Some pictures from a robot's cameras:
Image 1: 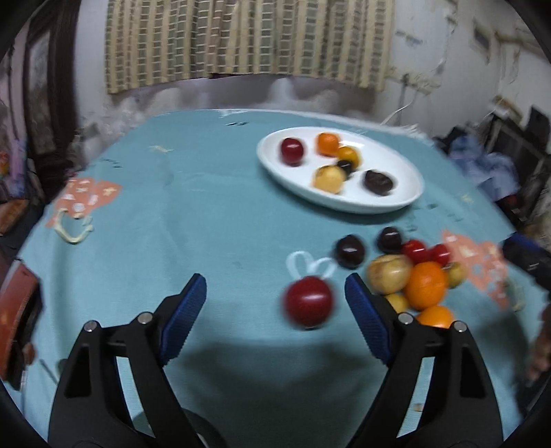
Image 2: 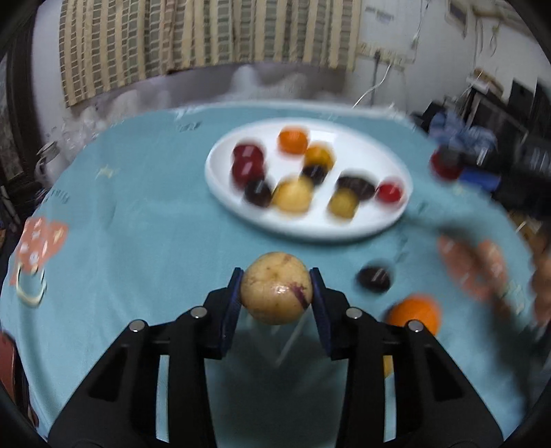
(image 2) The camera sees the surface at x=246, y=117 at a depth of 414 millimeters.
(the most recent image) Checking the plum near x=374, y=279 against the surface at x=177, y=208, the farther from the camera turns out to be the surface at x=177, y=208.
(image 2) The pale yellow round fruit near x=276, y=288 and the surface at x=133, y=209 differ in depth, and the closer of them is the pale yellow round fruit near x=276, y=288.
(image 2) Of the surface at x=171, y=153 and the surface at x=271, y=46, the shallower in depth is the surface at x=171, y=153.
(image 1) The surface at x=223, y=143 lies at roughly 368 millimeters from the camera.
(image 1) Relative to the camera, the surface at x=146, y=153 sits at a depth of 324 millimeters.
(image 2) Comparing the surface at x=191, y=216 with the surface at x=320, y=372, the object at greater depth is the surface at x=191, y=216.
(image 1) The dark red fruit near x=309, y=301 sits 129 millimeters from the camera.
